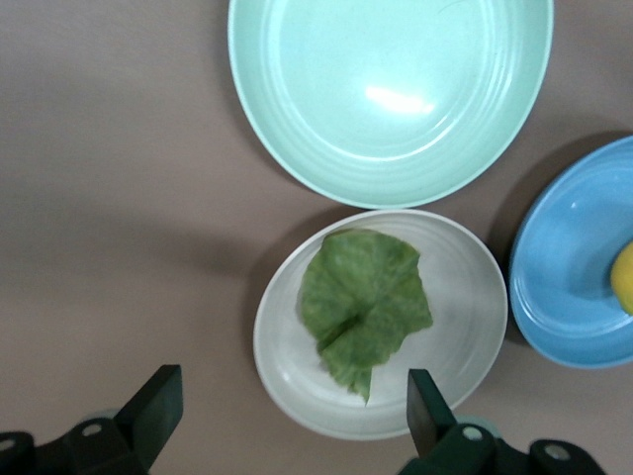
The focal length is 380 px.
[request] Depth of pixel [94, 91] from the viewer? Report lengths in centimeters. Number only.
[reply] 23.3
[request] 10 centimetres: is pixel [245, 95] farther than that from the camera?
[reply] Yes
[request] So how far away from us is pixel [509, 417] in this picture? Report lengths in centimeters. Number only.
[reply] 36.6
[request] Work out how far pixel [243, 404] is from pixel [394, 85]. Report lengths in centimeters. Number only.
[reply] 27.2
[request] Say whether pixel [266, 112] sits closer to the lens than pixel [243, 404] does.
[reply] Yes
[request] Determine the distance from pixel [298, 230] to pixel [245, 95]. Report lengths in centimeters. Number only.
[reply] 10.0
